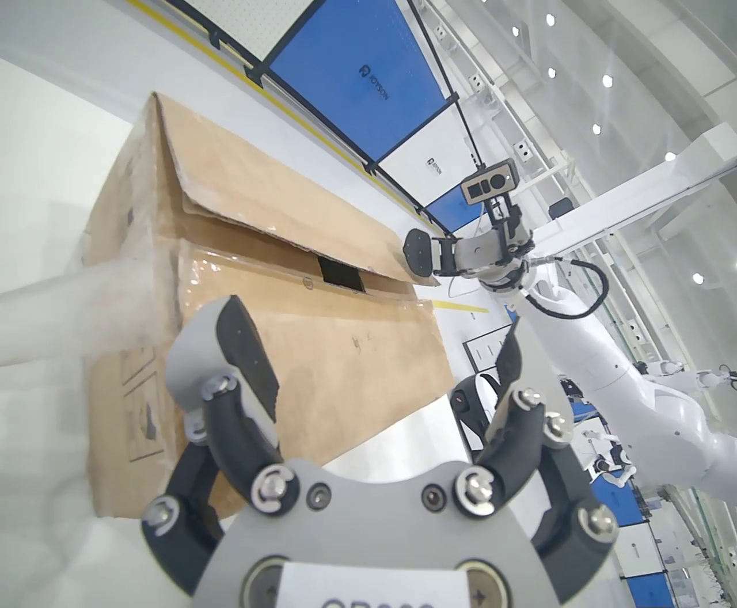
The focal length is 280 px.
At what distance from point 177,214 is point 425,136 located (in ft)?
10.633

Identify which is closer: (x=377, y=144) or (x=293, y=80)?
(x=293, y=80)

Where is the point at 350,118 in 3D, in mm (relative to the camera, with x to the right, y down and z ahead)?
(-229, -1661, 2416)

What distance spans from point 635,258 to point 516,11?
21.652 feet

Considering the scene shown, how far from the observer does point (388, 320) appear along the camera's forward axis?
27.9cm

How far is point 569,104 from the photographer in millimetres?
6352

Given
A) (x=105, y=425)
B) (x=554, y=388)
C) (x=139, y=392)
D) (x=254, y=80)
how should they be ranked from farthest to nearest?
(x=254, y=80)
(x=105, y=425)
(x=139, y=392)
(x=554, y=388)

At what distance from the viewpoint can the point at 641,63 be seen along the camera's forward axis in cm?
475.0

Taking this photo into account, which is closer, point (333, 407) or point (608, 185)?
point (333, 407)

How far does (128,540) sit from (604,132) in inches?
362.69

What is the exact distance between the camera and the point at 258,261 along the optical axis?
171 millimetres

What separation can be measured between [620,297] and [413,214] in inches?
251.01

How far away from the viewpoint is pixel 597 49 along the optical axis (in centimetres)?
533.4

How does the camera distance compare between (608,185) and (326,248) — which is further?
(608,185)

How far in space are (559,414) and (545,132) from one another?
28.232 ft

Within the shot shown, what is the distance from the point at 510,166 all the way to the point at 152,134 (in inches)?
13.36

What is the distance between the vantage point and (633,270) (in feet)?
21.666

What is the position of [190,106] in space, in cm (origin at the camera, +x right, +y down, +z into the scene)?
(-90.8, -96.7, 127.4)

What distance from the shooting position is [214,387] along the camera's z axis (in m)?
0.073

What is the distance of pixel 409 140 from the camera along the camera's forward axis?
2828 mm

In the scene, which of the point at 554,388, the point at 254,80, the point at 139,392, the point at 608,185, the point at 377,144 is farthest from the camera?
the point at 608,185

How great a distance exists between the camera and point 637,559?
13.305ft

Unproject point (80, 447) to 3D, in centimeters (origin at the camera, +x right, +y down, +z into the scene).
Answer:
(-20.8, 10.1, 17.7)
